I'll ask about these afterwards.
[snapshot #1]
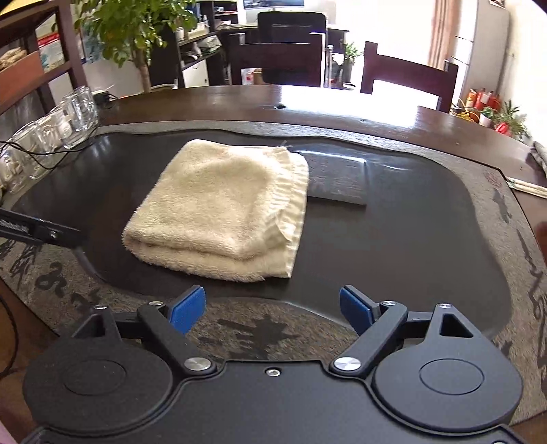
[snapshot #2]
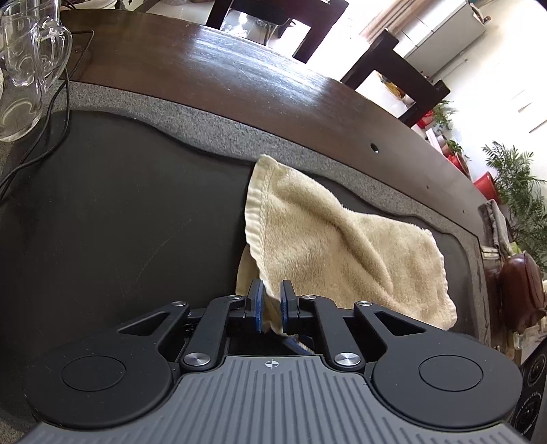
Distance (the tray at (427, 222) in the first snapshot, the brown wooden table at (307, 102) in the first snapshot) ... 34.7 centimeters
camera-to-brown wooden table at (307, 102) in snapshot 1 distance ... 47.3 centimeters
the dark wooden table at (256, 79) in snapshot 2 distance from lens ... 30.7 centimeters
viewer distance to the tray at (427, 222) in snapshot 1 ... 25.6 centimeters
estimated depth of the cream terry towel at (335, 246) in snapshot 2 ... 22.2 centimeters
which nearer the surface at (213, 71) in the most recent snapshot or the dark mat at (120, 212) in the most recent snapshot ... The dark mat at (120, 212) in the most recent snapshot
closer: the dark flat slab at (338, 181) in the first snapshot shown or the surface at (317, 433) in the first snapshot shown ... The surface at (317, 433) in the first snapshot shown
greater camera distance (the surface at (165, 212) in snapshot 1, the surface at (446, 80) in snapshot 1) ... The surface at (446, 80) in snapshot 1
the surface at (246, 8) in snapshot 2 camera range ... 109.4 centimeters
